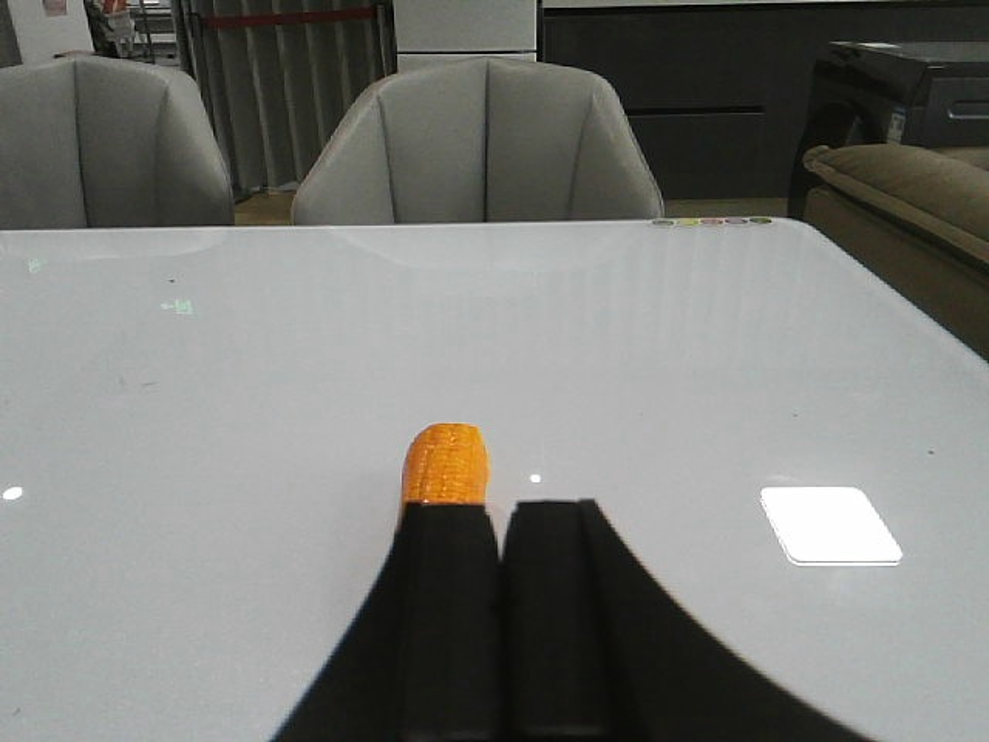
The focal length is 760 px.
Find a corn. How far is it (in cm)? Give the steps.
Pixel: (444, 472)
Edge pixels: (405, 463), (487, 463)
Span in pixels = 487 − 405 = 82 px
True span ≈ 4.2 cm
Distance from the camera = focal length × true span ÷ span in pixels = 760 × 4.2 ÷ 82 = 38.9 cm
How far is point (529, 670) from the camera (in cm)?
8.4
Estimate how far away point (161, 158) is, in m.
1.099
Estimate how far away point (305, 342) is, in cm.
60.6
